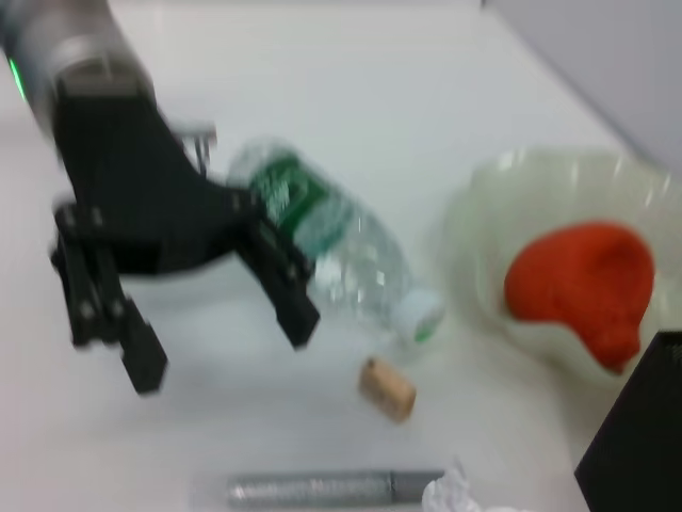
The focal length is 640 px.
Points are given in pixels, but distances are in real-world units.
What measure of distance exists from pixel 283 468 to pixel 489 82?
490 mm

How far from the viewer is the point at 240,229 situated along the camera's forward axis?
268mm

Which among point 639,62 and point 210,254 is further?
point 639,62

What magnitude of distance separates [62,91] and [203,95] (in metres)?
0.320

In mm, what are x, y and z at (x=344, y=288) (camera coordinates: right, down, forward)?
(-2, 19, 390)

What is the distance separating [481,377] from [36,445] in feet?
0.808

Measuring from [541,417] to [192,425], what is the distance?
0.197 meters

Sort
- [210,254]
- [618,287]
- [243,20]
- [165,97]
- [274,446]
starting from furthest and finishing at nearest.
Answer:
[243,20], [165,97], [618,287], [274,446], [210,254]

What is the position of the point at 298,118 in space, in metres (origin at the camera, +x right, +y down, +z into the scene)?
(-0.045, -0.126, 0.588)

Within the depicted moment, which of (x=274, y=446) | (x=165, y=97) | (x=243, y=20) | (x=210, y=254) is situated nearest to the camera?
(x=210, y=254)

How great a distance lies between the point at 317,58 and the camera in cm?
67.7

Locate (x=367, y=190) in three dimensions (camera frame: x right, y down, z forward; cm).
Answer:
(1.5, -5.4, 52.0)

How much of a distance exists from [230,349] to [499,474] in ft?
0.548

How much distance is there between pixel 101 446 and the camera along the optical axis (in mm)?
331

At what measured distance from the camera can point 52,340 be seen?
1.235ft

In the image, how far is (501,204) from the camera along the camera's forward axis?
0.473 metres

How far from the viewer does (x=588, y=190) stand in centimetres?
49.1

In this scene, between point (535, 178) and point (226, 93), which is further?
point (226, 93)

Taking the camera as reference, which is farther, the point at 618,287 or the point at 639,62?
the point at 639,62

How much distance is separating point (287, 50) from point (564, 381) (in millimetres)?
453

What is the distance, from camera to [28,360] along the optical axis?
0.365 metres

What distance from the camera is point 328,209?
0.399 meters

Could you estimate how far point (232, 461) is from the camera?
0.332 metres
